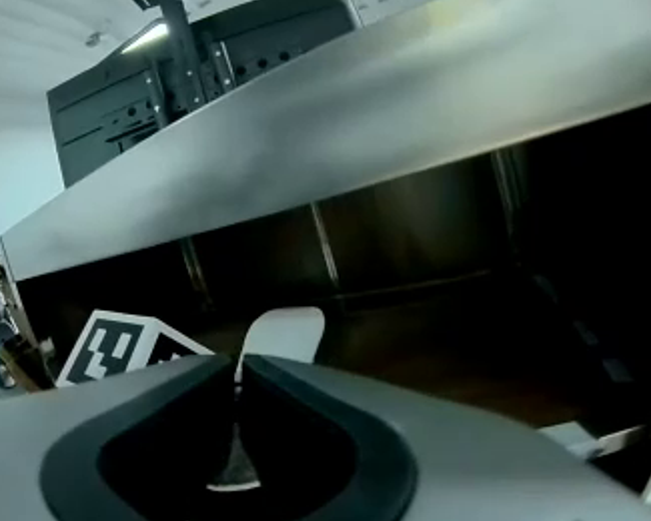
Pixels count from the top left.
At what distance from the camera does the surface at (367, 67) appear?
128 millimetres

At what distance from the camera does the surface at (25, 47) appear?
1226 millimetres

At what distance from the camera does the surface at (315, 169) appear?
154 millimetres

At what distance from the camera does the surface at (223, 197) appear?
171 millimetres

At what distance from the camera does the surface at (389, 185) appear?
568 millimetres

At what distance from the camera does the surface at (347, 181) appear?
153 millimetres

